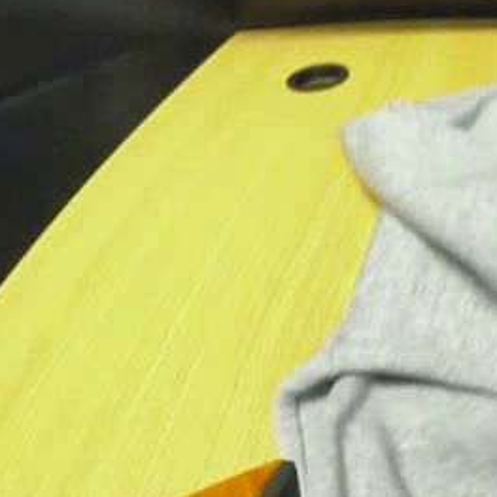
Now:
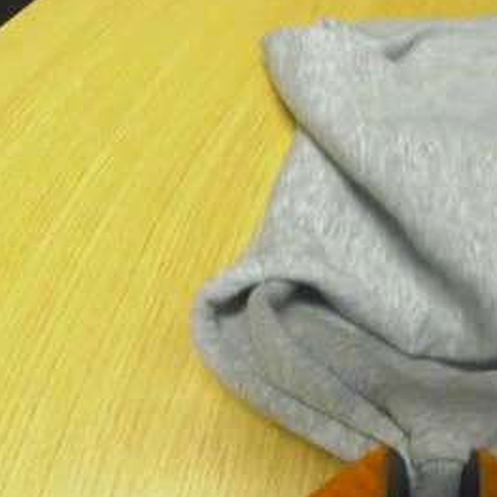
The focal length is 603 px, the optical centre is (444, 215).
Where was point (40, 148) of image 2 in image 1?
[140, 286]
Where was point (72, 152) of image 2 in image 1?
[170, 286]
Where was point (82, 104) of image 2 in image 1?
[174, 240]
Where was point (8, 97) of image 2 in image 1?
[104, 242]
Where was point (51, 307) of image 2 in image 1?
[165, 434]
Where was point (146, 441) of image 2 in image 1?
out of view
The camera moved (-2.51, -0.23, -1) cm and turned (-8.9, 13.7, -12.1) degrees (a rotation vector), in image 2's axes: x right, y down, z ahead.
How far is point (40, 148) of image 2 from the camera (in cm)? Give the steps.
In image 1: (140, 286)
Lens distortion: too large to triangulate
Depth ≈ 26.5 cm
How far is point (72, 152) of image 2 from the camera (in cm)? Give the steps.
In image 1: (170, 286)
Lens distortion: too large to triangulate
Depth ≈ 26.8 cm
